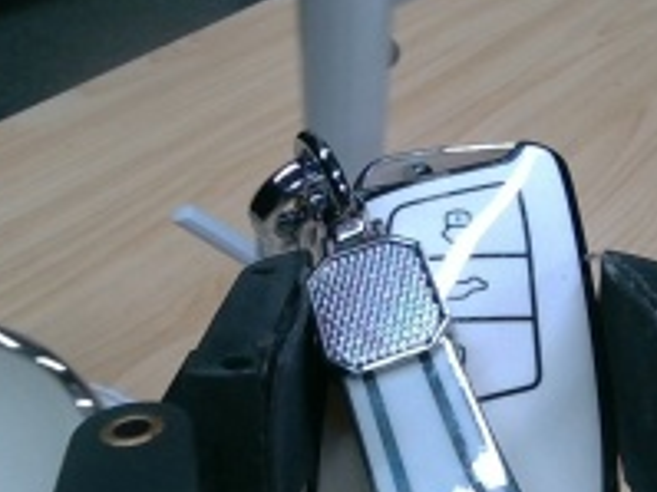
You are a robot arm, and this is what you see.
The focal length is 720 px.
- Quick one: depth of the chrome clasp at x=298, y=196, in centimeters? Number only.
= 11.1
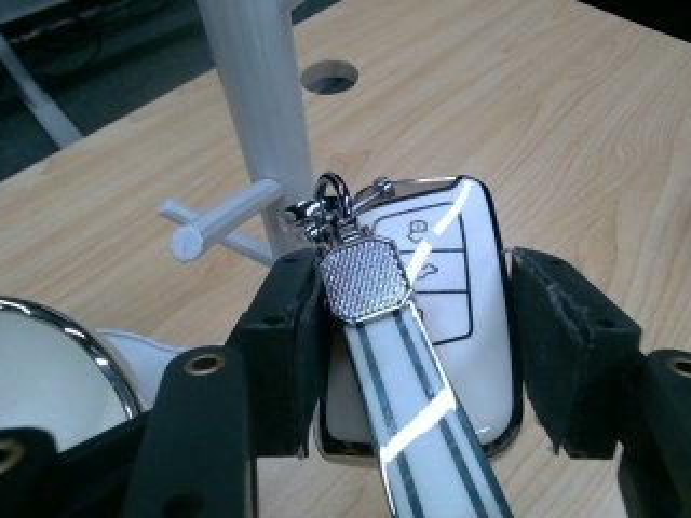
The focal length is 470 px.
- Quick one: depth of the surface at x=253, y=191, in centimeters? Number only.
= 12.5
